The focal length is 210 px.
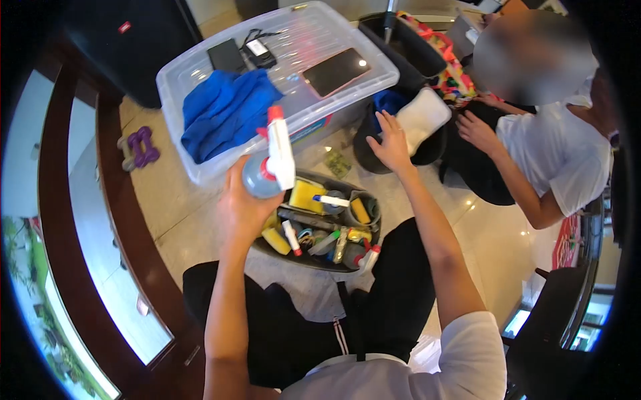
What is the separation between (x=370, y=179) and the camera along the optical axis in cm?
71.3

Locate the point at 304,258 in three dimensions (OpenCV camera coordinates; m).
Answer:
(-0.029, 0.172, 0.555)

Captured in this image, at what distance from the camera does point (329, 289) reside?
657 mm

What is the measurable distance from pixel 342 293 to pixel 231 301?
332 mm

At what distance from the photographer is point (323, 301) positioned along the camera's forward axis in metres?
0.647

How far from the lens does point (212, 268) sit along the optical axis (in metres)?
0.315

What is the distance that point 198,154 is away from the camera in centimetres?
33.8

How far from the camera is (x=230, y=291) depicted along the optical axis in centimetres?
26.1

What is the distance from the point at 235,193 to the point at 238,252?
3.36 inches

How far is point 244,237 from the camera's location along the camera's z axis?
11.08 inches

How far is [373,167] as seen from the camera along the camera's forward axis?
0.708 metres

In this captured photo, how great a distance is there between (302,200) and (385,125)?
0.963 feet

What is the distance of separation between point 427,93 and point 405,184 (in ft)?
0.974

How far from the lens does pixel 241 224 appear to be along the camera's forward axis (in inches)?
11.07

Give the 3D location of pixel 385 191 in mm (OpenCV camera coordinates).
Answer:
(257, -20, 715)

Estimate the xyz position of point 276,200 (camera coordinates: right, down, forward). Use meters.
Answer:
(-0.058, 0.005, 0.308)

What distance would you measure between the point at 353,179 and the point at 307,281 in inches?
15.25
